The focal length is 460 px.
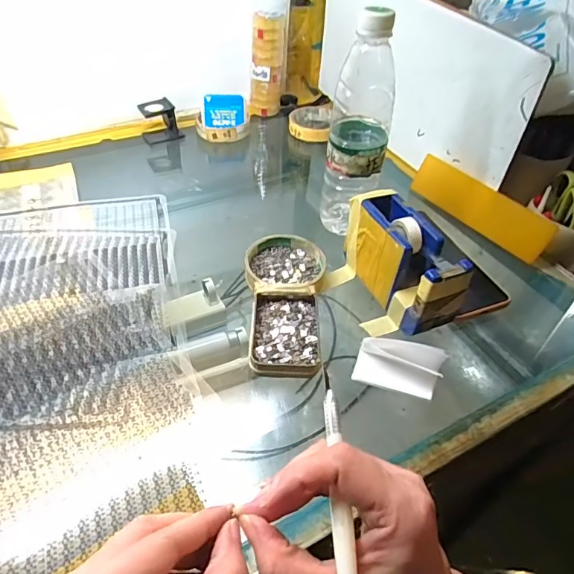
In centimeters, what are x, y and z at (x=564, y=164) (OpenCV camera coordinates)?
(34.9, -15.4, 57.9)

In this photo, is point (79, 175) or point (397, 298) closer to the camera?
point (397, 298)

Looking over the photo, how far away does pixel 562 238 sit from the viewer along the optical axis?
514 millimetres

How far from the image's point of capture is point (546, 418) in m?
1.193

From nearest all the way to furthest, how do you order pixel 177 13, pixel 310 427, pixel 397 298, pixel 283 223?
pixel 397 298, pixel 310 427, pixel 177 13, pixel 283 223

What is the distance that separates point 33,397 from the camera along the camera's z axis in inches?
14.05

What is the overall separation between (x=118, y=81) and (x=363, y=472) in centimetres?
71.3

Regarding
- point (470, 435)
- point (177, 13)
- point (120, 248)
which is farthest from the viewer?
point (177, 13)

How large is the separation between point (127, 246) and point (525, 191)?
1.571 ft

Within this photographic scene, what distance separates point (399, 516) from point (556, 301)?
42.6 centimetres

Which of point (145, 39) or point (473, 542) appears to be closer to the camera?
point (145, 39)

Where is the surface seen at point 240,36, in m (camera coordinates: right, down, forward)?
(-0.073, -0.394, 0.722)

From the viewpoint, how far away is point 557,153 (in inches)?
22.40

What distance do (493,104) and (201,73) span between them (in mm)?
459

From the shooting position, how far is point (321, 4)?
74.6 cm

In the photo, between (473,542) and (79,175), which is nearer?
(79,175)

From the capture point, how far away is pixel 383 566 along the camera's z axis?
20.4 centimetres

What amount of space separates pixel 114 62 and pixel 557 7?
595 mm

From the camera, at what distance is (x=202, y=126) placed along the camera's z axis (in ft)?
2.292

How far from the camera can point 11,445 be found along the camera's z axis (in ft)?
1.074

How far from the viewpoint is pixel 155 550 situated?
0.193 meters

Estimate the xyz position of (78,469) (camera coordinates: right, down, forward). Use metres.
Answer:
(-0.145, 0.127, 0.315)

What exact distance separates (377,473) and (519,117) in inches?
17.39
